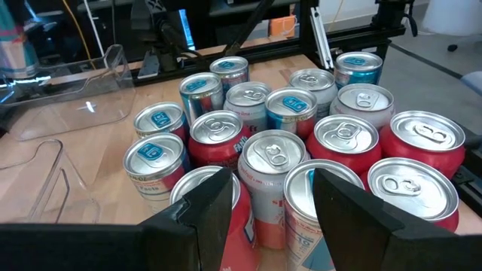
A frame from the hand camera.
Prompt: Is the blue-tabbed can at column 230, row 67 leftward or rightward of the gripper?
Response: left

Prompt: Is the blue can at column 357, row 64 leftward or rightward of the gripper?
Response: right

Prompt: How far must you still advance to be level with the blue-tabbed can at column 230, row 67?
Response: 23.6 centimeters

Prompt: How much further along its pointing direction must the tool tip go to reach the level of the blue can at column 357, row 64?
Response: 20.9 centimeters

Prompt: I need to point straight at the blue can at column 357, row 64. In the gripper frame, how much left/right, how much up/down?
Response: right by 12.7 centimeters and up by 4.0 centimeters

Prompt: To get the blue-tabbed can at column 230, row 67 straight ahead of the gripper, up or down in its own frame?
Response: up

